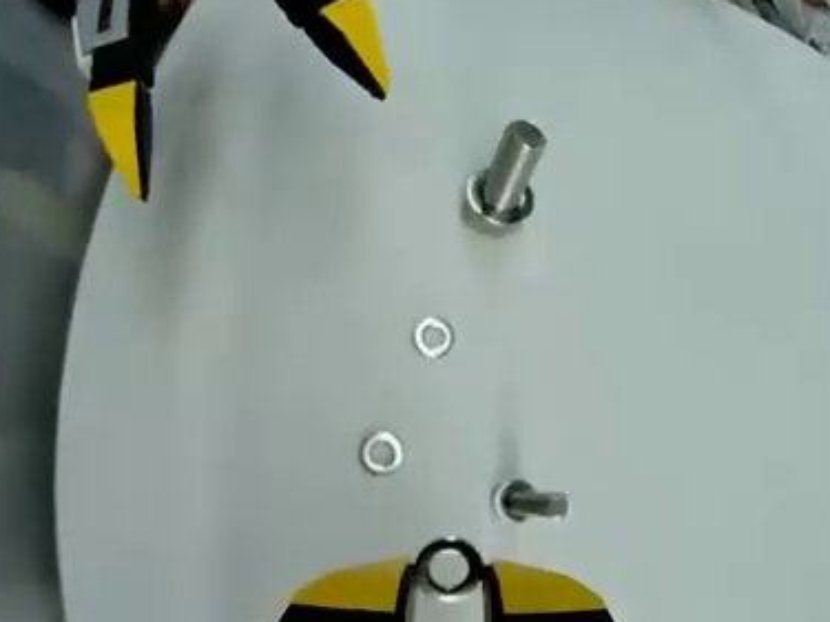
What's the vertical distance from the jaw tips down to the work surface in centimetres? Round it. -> 8
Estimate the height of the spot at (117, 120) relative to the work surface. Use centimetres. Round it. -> 10
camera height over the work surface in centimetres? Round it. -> 21
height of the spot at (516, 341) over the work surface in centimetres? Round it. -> 0
